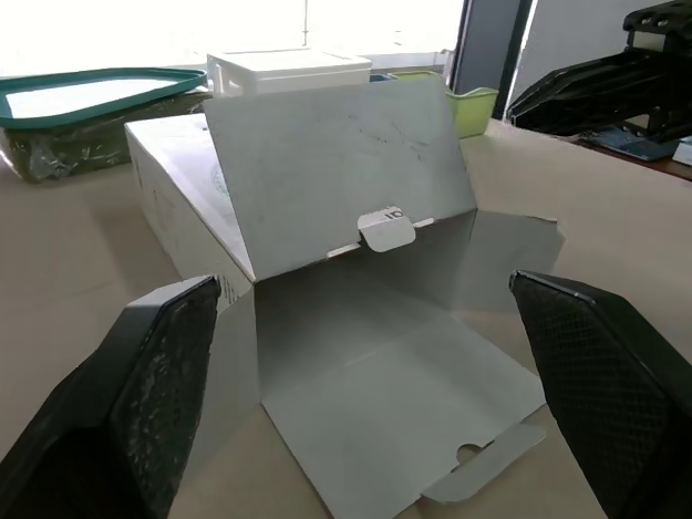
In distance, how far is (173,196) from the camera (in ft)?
0.926

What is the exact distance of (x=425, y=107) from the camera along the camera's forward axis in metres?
0.255

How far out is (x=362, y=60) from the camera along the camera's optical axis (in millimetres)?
562

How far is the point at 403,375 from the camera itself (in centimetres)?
25.4

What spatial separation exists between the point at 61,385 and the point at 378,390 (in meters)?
0.200

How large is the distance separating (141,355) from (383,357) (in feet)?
0.703

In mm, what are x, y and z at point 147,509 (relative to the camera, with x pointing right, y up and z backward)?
(-29, -37, -63)

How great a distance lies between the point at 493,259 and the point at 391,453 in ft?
0.477

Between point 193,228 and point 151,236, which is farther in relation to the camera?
point 151,236

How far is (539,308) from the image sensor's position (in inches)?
3.53

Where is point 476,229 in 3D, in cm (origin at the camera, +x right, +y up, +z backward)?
(8.4, 1.9, -27.8)

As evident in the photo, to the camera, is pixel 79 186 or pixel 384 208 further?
pixel 79 186

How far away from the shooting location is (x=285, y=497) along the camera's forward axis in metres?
0.191

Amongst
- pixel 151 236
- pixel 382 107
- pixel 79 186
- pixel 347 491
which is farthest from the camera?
pixel 79 186

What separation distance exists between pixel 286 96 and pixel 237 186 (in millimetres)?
56

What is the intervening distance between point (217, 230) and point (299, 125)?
0.222ft

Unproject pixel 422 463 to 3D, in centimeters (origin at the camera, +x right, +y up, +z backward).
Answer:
(3.7, -9.7, -20.6)

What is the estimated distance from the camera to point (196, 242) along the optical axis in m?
0.260

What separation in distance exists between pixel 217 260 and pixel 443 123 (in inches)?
6.03

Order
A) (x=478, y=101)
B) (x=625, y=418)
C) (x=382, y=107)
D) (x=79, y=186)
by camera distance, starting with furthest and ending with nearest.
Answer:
(x=478, y=101), (x=79, y=186), (x=382, y=107), (x=625, y=418)

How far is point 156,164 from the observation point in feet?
0.985

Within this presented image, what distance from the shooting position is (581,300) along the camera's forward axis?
0.248ft

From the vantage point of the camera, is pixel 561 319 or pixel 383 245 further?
pixel 383 245
